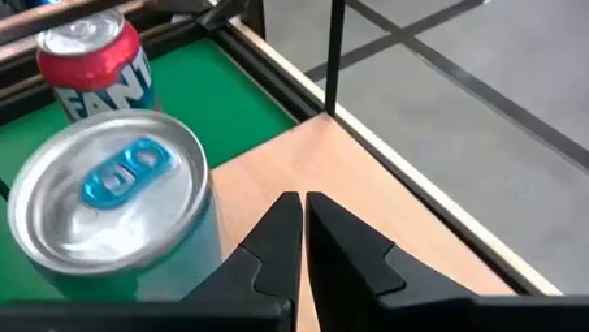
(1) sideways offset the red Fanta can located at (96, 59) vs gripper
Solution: Left by 11.5 cm
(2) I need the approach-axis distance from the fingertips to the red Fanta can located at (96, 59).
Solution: 16.1 cm
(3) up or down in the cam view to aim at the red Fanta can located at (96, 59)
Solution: Up
